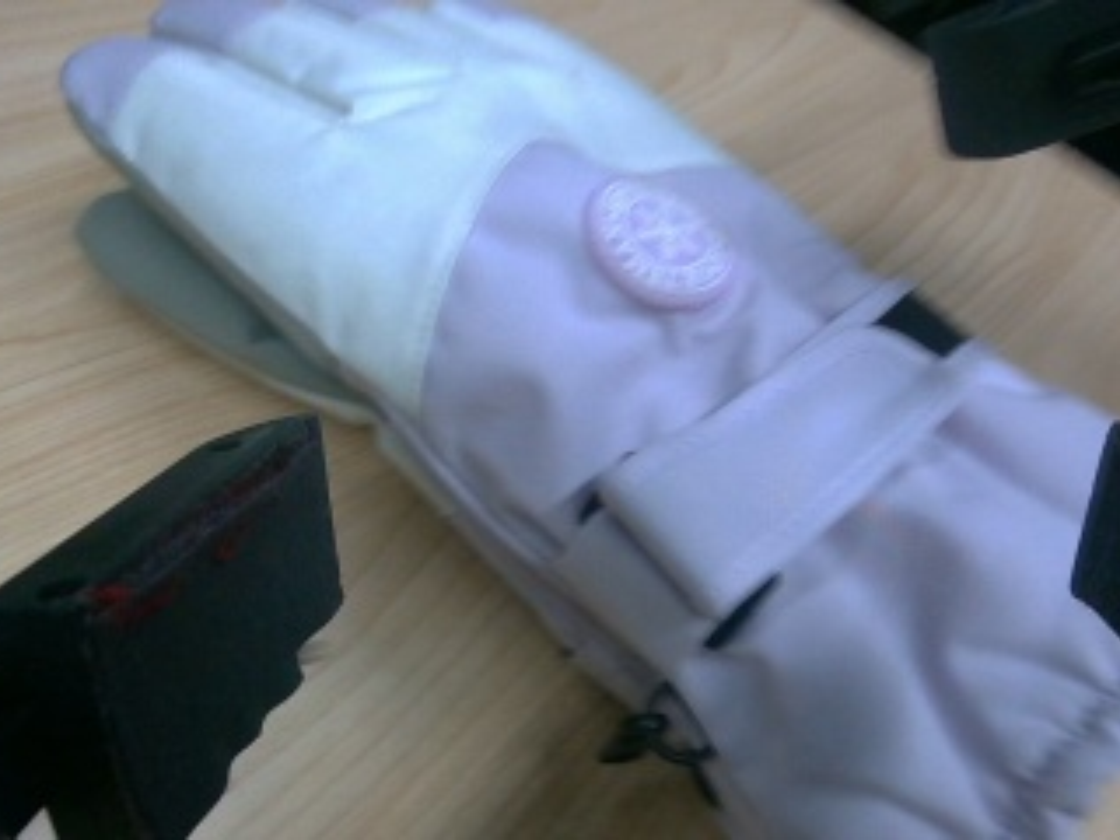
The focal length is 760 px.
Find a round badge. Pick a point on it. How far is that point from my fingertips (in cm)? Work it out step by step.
Where the fingertips would meet: at (698, 471), depth ≈ 11.4 cm
Round badge: at (663, 250), depth ≈ 13.9 cm
Forward = object depth − fingertip depth = 13.9 − 11.4 = 2.5 cm
Right of the fingertips ≈ -0.4 cm
Down from the fingertips ≈ -3.8 cm
Straight-line distance = √(forward² + right² + down²) = √(2.5² + (-0.4)² + (-3.8)²) = 4.6 cm
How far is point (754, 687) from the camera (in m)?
0.116
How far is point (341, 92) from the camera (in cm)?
14.9
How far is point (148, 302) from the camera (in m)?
0.180
